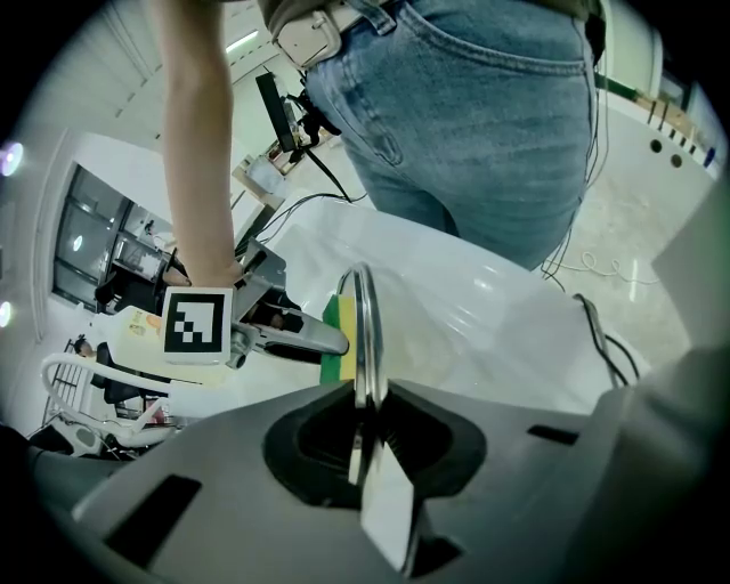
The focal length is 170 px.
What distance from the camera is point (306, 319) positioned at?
6.42 inches

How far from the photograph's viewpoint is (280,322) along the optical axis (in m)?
0.153

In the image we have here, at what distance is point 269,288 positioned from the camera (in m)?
0.161

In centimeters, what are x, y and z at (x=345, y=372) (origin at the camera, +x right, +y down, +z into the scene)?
(-2.4, 8.7, 17.6)

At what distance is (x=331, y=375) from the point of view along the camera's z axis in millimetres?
180

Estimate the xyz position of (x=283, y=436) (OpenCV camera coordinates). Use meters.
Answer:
(-0.027, 0.047, 0.043)

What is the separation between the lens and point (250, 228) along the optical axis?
0.630 meters

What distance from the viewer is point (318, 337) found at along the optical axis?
0.533 ft

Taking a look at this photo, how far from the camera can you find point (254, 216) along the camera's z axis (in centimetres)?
61.2

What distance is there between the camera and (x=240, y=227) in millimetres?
610

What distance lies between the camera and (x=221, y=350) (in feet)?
0.356
